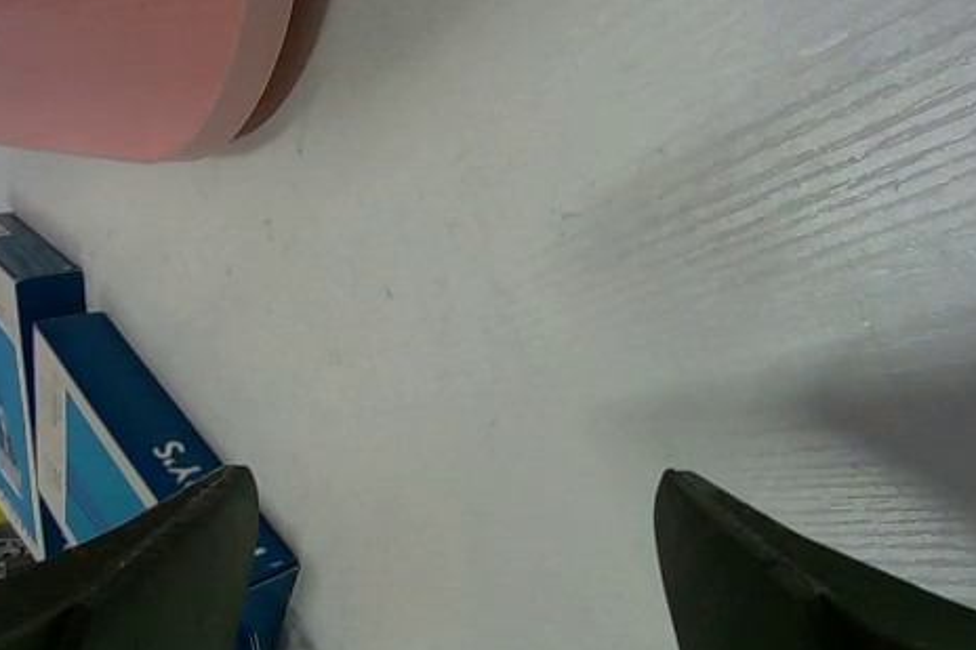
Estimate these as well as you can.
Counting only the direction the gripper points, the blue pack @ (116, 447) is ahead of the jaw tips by 11.9 cm.
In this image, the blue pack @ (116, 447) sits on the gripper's left.
